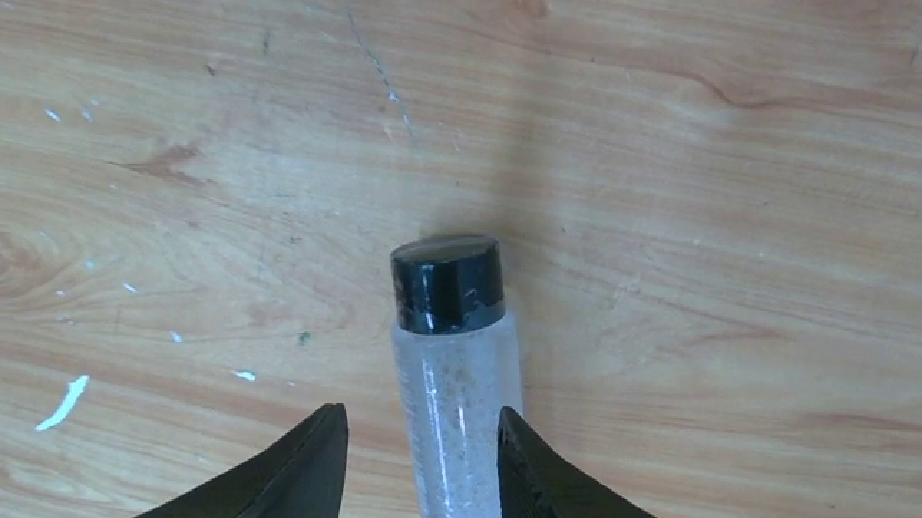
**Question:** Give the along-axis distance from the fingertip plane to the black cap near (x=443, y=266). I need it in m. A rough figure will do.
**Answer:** 0.03 metres

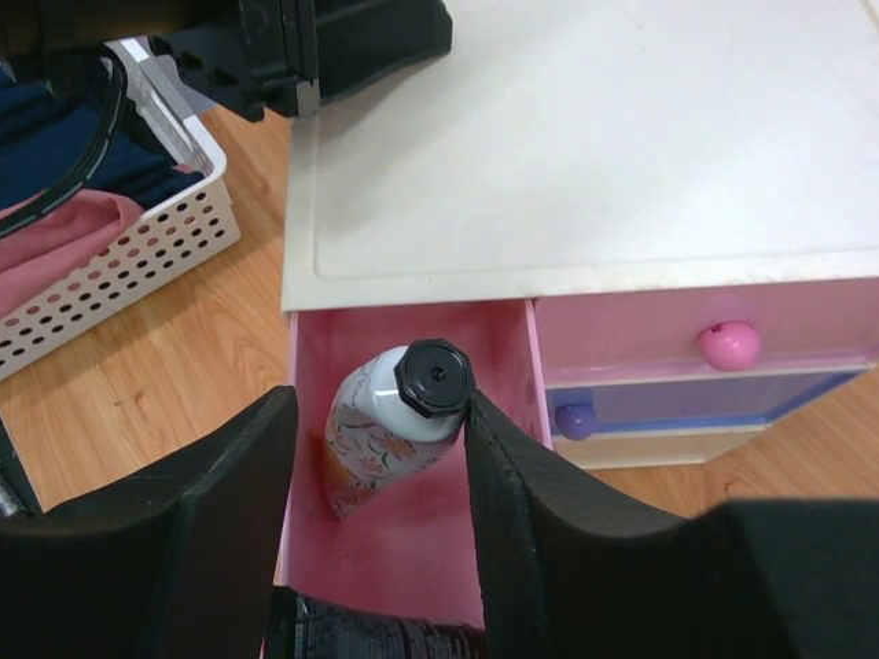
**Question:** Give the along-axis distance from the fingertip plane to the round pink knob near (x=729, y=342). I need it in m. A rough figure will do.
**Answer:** 0.04 metres

